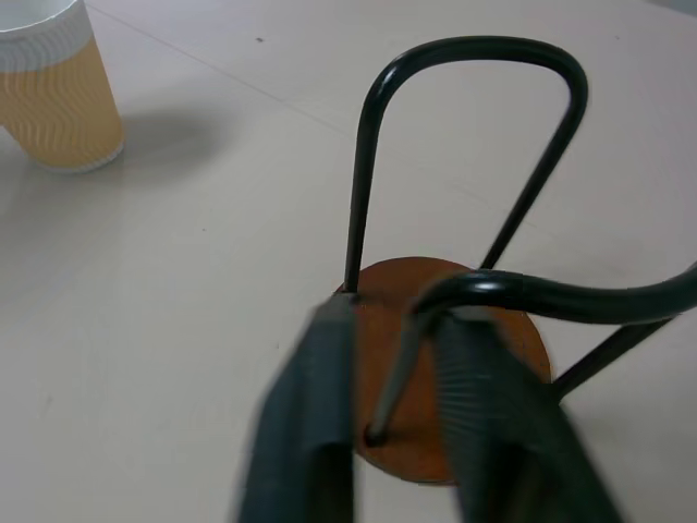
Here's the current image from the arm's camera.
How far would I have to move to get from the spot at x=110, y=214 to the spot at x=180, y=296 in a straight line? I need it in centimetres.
roughly 7.6 cm
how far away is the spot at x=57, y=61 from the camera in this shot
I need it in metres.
roughly 0.207 m
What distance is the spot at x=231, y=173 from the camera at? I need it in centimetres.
roughly 27.0 cm
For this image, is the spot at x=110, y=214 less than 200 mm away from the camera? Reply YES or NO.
NO
